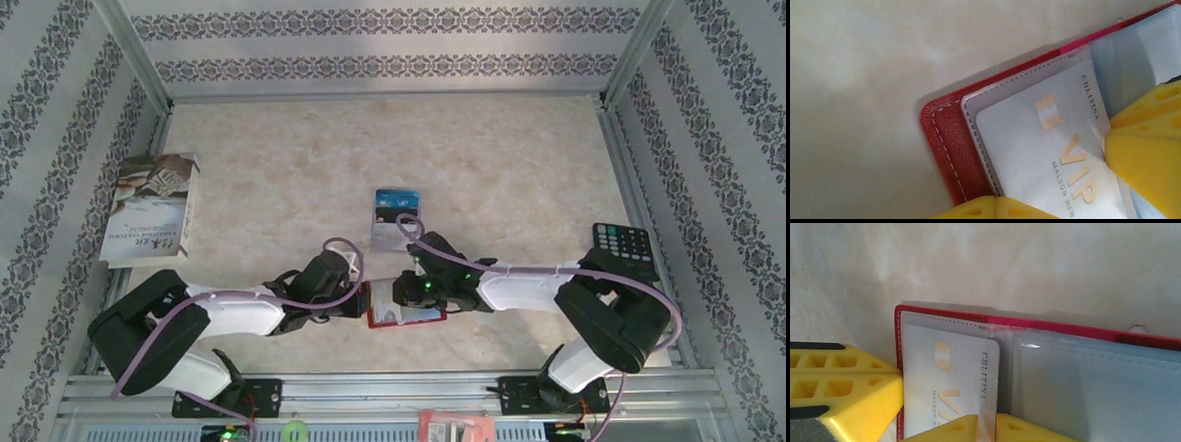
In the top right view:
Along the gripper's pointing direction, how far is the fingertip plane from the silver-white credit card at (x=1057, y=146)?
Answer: 0.018 m
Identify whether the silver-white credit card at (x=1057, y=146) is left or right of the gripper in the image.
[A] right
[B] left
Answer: A
